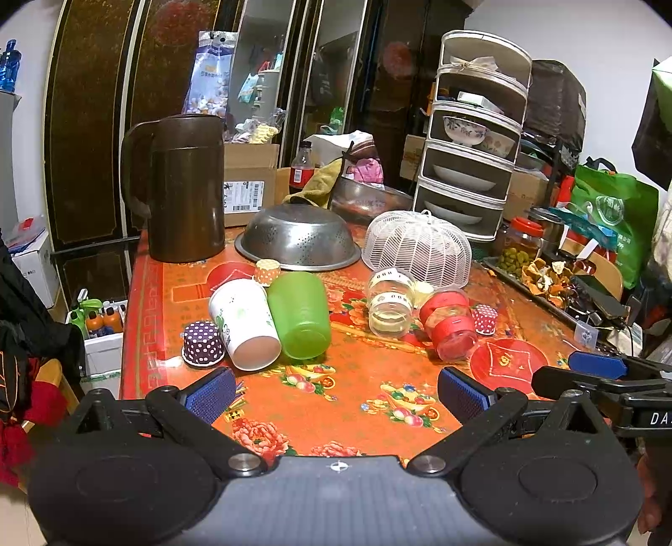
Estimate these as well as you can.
### Please verify whether the lens is less than 40 centimetres from the green cup at x=299, y=320.
yes

### Which object has the greater depth, the point at x=350, y=304 or the point at x=279, y=345? Answer in a sentence.
I think the point at x=350, y=304.

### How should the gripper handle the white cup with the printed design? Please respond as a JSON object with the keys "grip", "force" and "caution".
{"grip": "close the jaws around the sides of the cup", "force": "gentle", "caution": "avoid crushing the thin wall or knocking neighbouring items"}

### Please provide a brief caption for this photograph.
Robot gripper facing a cluttered dining table

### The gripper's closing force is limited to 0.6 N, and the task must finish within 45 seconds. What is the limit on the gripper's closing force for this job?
The gripper's closing force is limited to 0.6 N.

### Work out how far the purple dotted cup at x=201, y=344 is from the camera's viewpoint. (in centimeters) Answer in a sentence.
I'd say 29.1 centimetres.

### Which is at less depth: the red-banded jar at x=449, y=324 or the point at x=531, y=281? Tell me briefly.
Looks like the red-banded jar at x=449, y=324.

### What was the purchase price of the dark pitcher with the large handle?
Cannot be determined from the photo

